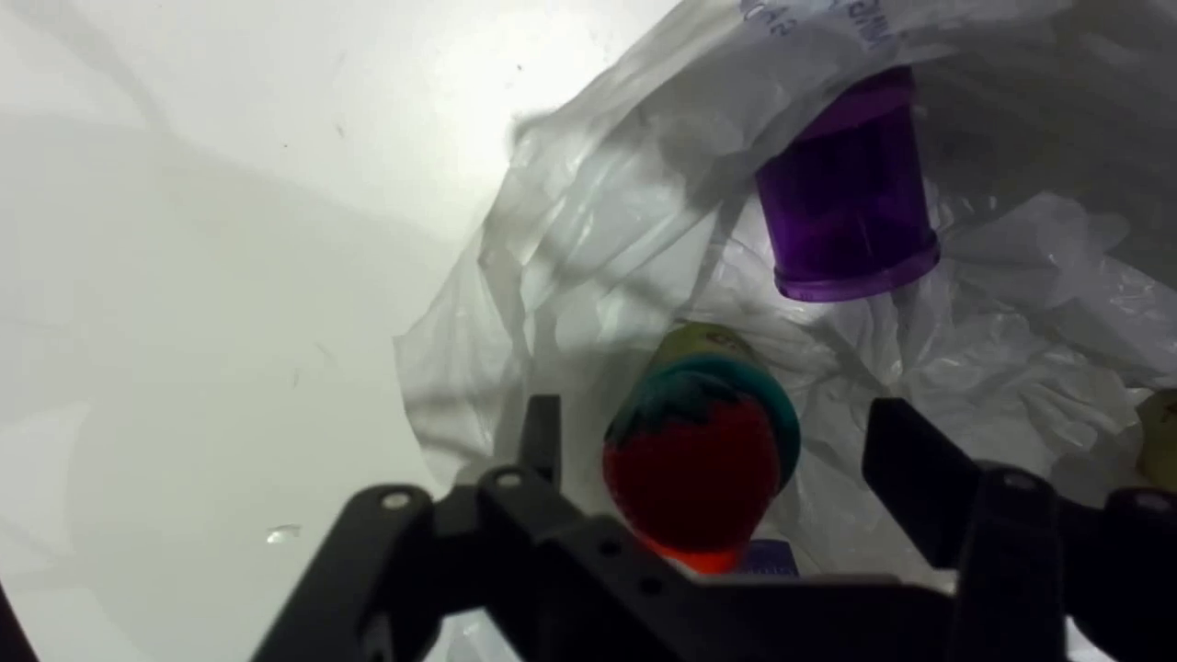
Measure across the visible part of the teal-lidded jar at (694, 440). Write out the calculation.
True size: about 4.6 cm
Edges: (626, 397), (778, 493)
Apparent size = sqrt((778 - 626)^2 + (493 - 397)^2) = 180 px
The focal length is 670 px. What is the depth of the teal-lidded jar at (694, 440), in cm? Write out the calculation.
Distance = focal length * true size / apparent size = 670 * 4.6 / 180 = 17.1 cm
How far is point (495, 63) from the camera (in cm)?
21.7
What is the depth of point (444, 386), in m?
0.173
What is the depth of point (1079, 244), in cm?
19.1
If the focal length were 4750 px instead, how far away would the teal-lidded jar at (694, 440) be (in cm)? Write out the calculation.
Distance = focal length * true size / apparent size = 4750 * 4.6 / 180 = 121.4 cm
